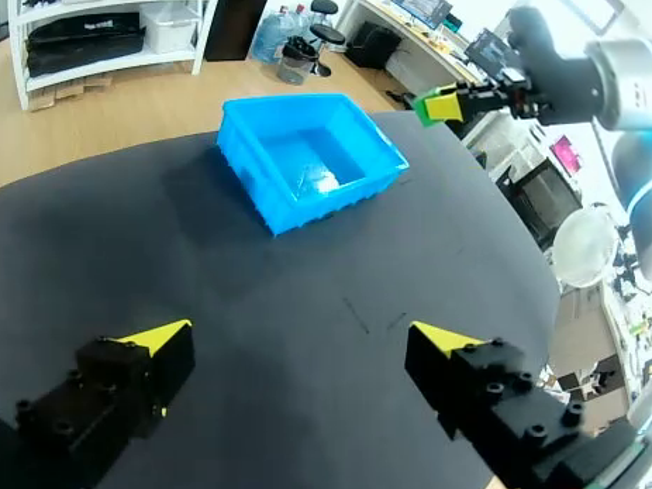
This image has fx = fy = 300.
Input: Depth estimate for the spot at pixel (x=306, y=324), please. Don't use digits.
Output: Thirty centimetres
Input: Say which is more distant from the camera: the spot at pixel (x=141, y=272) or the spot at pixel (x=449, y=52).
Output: The spot at pixel (x=449, y=52)
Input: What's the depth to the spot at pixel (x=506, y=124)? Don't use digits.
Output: Two hundred forty-nine centimetres
